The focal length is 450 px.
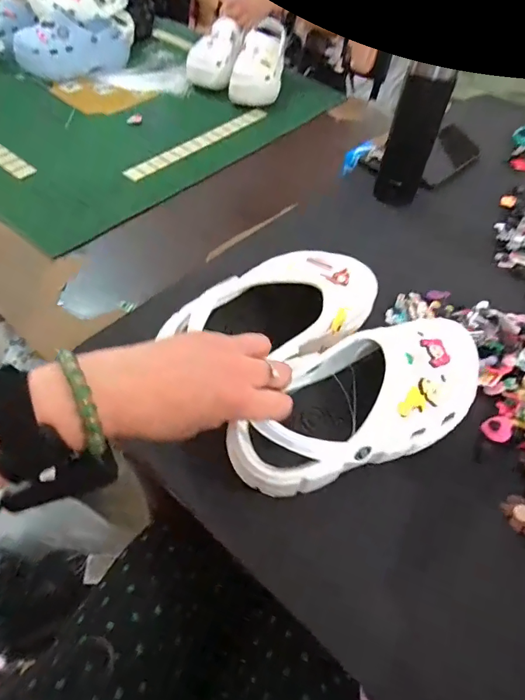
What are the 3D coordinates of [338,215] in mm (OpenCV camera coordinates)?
(115, -205, 677)

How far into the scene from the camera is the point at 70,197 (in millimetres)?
856

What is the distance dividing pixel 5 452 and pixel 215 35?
3.713 ft

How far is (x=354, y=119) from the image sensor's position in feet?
3.520

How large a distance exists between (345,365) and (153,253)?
0.448 m

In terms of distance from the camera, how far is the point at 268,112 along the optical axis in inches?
40.61

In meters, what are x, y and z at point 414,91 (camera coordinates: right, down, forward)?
(0.197, -0.336, 0.581)

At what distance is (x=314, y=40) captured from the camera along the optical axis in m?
1.259

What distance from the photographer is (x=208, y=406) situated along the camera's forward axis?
0.959 feet

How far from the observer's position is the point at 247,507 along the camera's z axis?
44.0 centimetres

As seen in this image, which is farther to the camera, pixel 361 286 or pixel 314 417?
pixel 361 286

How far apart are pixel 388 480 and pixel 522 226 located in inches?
17.34

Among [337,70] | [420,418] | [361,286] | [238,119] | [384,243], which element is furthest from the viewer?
[337,70]

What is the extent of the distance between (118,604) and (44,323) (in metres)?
0.398

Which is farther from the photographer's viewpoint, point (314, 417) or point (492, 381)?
point (492, 381)

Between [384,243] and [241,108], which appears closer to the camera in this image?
[384,243]

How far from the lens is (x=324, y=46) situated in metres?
1.273

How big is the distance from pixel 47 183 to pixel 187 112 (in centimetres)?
39.4

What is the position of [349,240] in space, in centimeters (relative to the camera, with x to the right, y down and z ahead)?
(12.7, -16.0, 65.3)

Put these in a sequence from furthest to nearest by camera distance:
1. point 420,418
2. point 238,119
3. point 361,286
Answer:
point 238,119 > point 361,286 > point 420,418

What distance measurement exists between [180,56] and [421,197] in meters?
0.870

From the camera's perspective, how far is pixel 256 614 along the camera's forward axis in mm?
503

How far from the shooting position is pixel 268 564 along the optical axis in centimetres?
41.9
